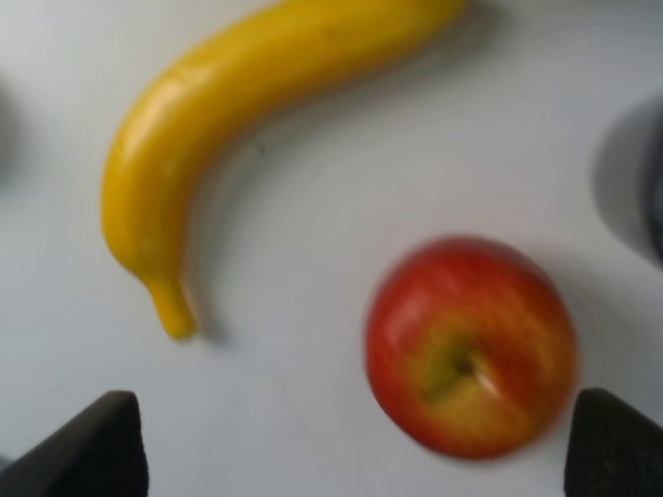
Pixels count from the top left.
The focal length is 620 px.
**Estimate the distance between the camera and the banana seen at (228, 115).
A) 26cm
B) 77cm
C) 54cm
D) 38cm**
A

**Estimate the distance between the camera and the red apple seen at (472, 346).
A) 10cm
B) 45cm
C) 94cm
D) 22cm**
D

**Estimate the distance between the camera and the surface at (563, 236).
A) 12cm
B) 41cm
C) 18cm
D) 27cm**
D

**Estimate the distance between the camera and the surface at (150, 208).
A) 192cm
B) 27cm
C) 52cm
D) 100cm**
B

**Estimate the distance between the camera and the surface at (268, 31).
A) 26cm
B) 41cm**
A

